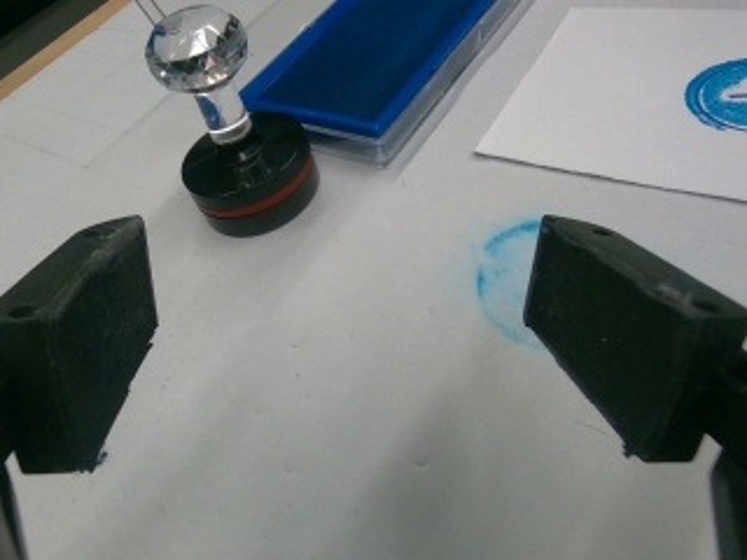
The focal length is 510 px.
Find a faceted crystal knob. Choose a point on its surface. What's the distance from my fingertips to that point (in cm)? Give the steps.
Where the fingertips would meet: pixel (338, 258), depth ≈ 10.8 cm
Faceted crystal knob: pixel (197, 45), depth ≈ 16.1 cm
Forward = object depth − fingertip depth = 16.1 − 10.8 = 5.3 cm
Right of the fingertips ≈ -4.2 cm
Down from the fingertips ≈ -7.0 cm
Straight-line distance = √(forward² + right² + down²) = √(5.3² + (-4.2)² + (-7.0)²) = 9.7 cm
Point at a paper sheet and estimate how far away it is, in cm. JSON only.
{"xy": [659, 99], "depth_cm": 18.7}
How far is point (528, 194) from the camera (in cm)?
17.7
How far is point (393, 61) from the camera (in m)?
0.23
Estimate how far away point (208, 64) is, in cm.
16.3
